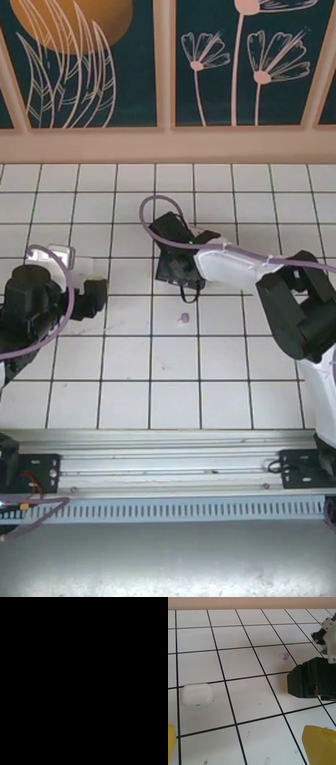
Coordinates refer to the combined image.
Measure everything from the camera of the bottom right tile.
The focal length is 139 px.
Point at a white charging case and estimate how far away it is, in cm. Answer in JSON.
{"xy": [197, 695], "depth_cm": 26.4}
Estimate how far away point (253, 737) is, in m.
0.247
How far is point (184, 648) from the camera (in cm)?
35.0
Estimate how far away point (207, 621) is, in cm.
42.7
